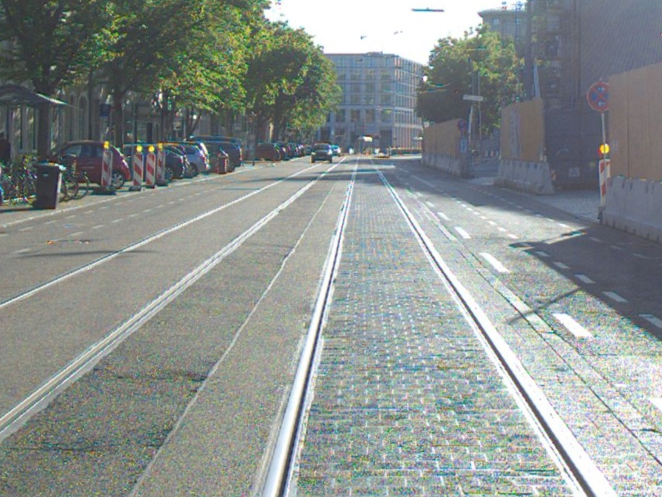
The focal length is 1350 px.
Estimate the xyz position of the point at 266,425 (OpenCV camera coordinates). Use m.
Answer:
(-0.35, 0.92, 7.52)

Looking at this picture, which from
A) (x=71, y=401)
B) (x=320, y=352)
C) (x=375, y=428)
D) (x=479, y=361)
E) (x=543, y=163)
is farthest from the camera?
(x=543, y=163)

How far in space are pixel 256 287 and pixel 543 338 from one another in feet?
14.8

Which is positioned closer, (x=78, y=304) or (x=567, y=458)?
(x=567, y=458)

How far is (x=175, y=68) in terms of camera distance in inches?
2032

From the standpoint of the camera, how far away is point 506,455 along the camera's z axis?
22.2 feet

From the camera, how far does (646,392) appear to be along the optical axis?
8442mm

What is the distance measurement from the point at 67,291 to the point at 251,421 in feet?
22.6

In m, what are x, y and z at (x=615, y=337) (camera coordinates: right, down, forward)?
(2.36, 0.70, 11.13)

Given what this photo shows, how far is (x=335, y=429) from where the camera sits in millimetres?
7459

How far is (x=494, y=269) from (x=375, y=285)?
272 centimetres

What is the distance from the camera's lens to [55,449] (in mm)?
6922

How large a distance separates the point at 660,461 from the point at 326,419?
1944 millimetres

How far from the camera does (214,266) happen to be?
17.0 meters

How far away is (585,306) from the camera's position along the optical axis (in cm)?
1299

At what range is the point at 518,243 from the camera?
2166 cm

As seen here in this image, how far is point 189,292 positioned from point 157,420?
249 inches

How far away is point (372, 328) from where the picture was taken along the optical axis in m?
11.3

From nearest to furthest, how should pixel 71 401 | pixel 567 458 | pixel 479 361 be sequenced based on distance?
pixel 567 458 < pixel 71 401 < pixel 479 361

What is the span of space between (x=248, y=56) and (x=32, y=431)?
6963 centimetres

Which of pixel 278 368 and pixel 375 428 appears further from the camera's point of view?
pixel 278 368

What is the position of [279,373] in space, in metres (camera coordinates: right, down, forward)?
(-0.35, 0.80, 9.18)

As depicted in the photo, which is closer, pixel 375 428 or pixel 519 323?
pixel 375 428
